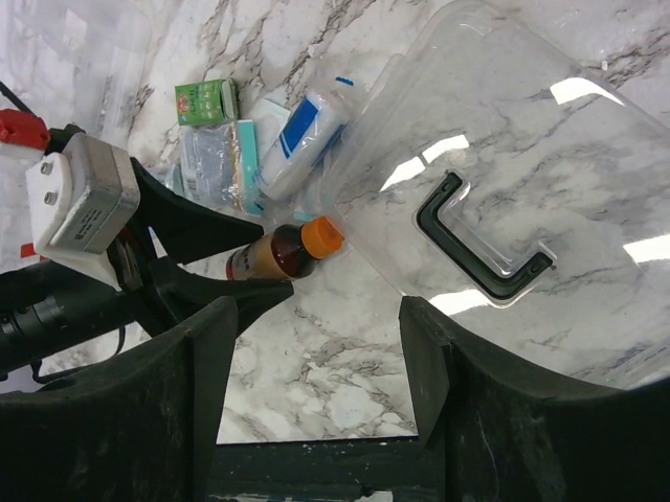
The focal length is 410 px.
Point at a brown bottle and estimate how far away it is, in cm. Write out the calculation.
Pixel: (287, 253)
Edges: (278, 228), (289, 278)
Size in pixels = sqrt((289 - 278)^2 + (278 - 228)^2) = 51 px
Physical size ≈ 3.9 cm
Distance = focal length * physical size / size in pixels = 410 * 3.9 / 51 = 31.4 cm
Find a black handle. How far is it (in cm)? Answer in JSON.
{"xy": [500, 288], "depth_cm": 24.9}
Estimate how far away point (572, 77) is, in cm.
22.6
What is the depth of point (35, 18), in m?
0.477
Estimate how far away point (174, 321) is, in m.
0.253
